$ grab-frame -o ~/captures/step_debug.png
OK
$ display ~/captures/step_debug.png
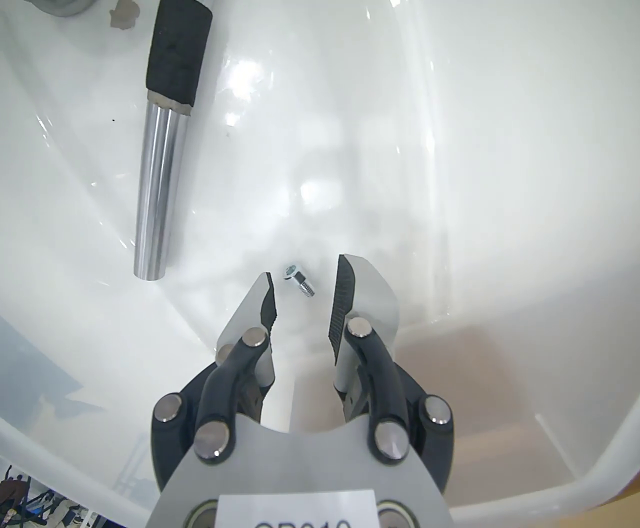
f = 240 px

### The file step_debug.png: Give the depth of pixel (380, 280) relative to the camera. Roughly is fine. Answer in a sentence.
Looking through the camera, pixel (380, 280) is about 0.10 metres away.

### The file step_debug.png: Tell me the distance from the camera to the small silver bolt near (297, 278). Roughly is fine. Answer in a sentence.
The image puts the small silver bolt near (297, 278) at a depth of 0.15 metres.

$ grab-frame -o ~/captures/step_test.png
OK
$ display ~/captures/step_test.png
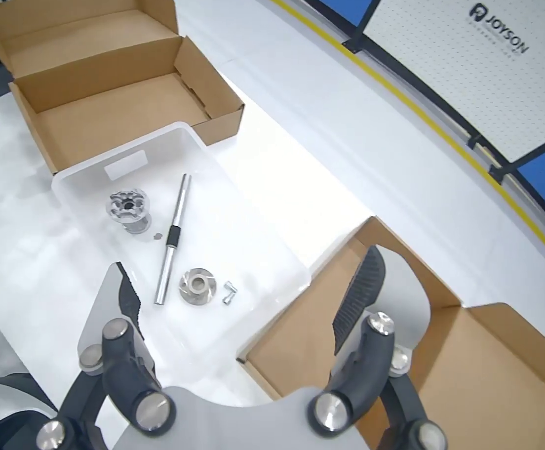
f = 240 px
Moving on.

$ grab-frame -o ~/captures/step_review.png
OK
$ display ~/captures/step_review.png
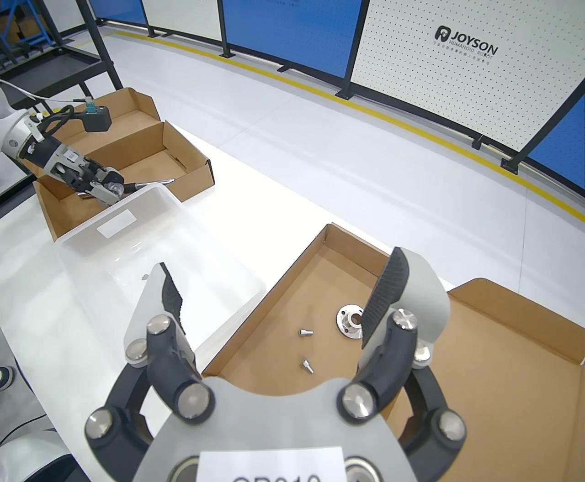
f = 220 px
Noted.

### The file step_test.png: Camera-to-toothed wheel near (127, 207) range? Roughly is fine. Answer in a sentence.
The toothed wheel near (127, 207) has a depth from the camera of 0.32 metres.

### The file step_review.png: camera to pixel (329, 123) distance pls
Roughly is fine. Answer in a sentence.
The estimated depth of pixel (329, 123) from the camera is 1.40 metres.

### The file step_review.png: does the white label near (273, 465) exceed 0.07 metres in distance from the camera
nope

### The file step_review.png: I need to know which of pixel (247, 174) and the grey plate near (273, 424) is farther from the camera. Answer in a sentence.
Of pixel (247, 174) and the grey plate near (273, 424), the one with the larger depth is pixel (247, 174).

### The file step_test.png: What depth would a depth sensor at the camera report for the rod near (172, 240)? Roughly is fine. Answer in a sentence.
Along the camera's viewing axis, the rod near (172, 240) is 0.34 metres out.

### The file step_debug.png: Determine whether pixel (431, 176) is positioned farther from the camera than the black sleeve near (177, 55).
yep

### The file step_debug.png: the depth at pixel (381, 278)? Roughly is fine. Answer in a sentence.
Measured from the camera, pixel (381, 278) is 0.10 metres away.

